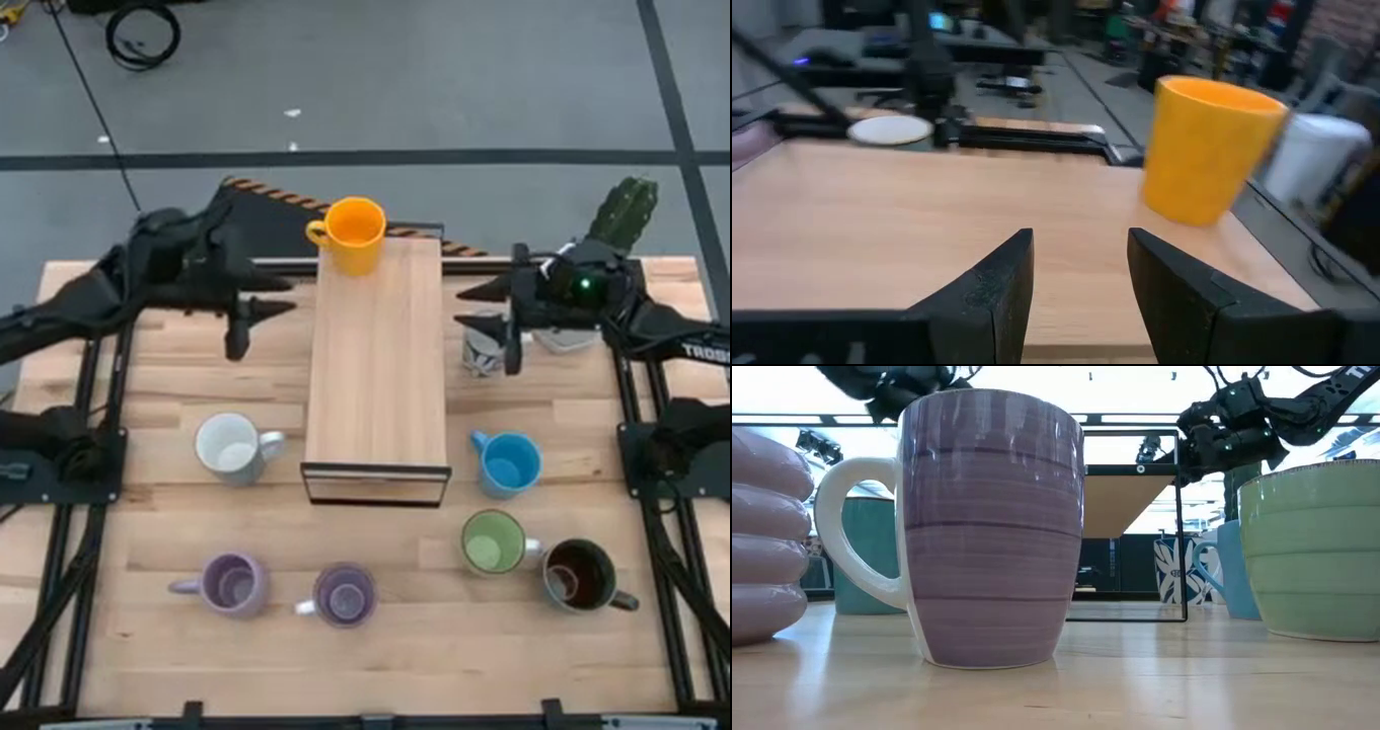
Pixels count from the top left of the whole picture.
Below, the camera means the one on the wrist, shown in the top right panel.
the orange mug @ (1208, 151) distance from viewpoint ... 22.9 centimetres
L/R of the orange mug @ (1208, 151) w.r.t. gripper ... right
